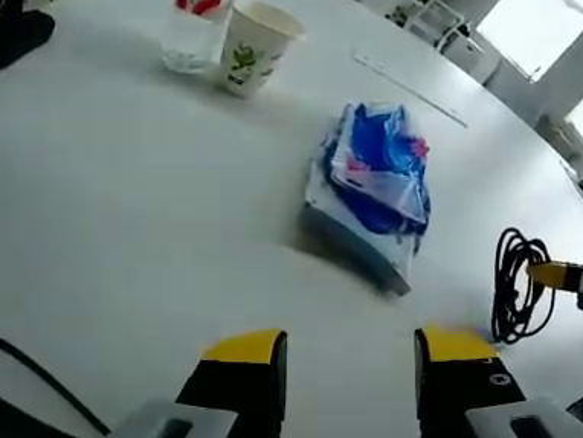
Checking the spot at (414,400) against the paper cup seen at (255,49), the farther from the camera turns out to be the paper cup seen at (255,49).
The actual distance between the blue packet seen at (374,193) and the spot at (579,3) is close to 4.00 meters.
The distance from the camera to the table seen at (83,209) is 0.17 meters.
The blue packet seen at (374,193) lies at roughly 0.26 meters from the camera.
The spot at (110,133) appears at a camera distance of 0.21 meters.
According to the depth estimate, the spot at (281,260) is 0.22 meters from the camera.
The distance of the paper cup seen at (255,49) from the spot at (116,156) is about 0.15 meters.
